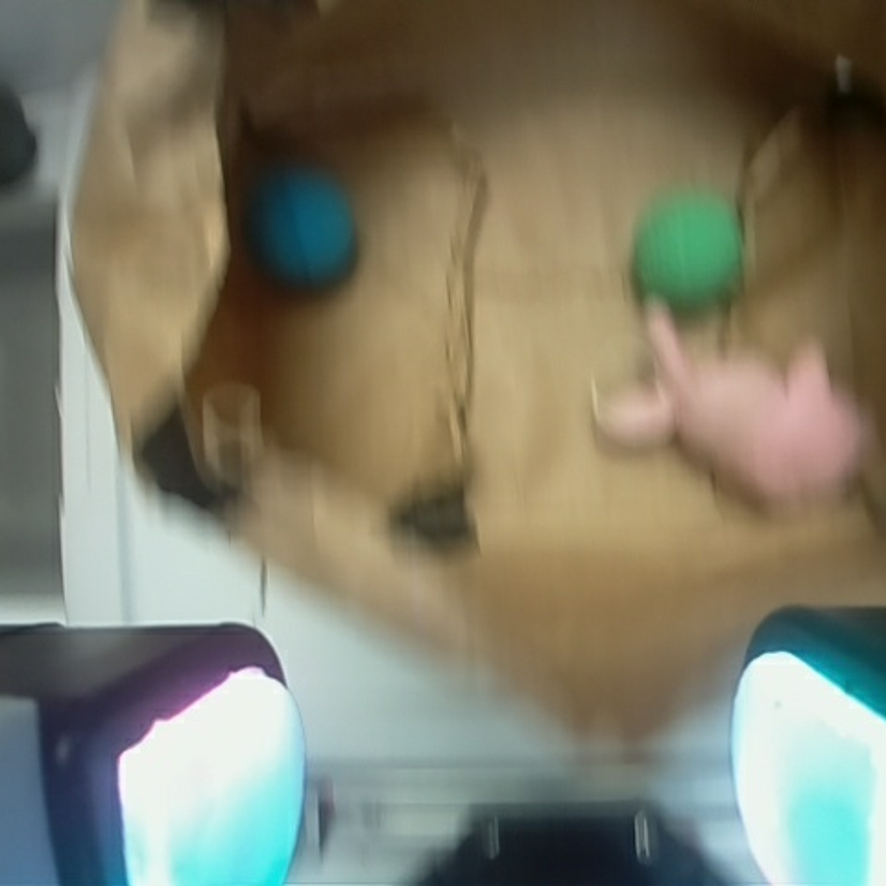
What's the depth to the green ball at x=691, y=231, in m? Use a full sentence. In this image, the depth of the green ball at x=691, y=231 is roughly 0.218 metres.
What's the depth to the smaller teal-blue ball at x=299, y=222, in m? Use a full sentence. In this image, the depth of the smaller teal-blue ball at x=299, y=222 is roughly 0.218 metres.
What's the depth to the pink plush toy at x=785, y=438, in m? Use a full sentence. In this image, the depth of the pink plush toy at x=785, y=438 is roughly 0.217 metres.
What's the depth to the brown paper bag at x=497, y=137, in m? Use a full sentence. In this image, the depth of the brown paper bag at x=497, y=137 is roughly 0.242 metres.
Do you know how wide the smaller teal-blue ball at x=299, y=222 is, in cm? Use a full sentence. To fit around the smaller teal-blue ball at x=299, y=222, the fingers should spread 3.9 centimetres.
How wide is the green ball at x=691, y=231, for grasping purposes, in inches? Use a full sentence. A gripper closing on the green ball at x=691, y=231 needs an opening of about 1.5 inches.
